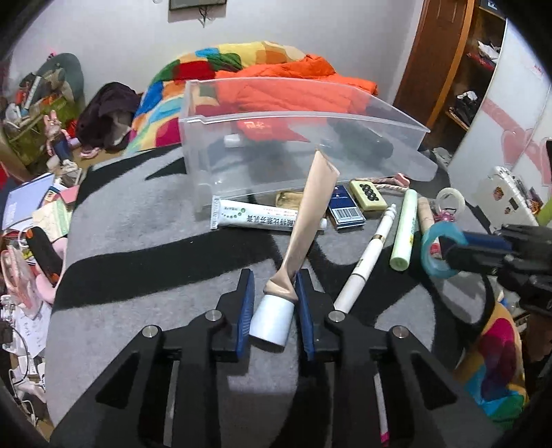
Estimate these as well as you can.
1. how much farther is pixel x=274, y=375 compared to pixel x=394, y=357
(in cm) Roughly is fine.
Around 4 cm
2. Determine whether pixel x=207, y=51 is positioned at a distance of less than 150 cm from the camera. True or false?
True
3. How far back from the lens is pixel x=329, y=108, in cm? Roughly is fine.
Around 30 cm
4. How distant is pixel x=407, y=216 from pixel x=329, y=222, in cm? Roughly is fine.
Around 8 cm
5. Pixel x=407, y=216 or pixel x=282, y=274, farther from camera?
Pixel x=407, y=216
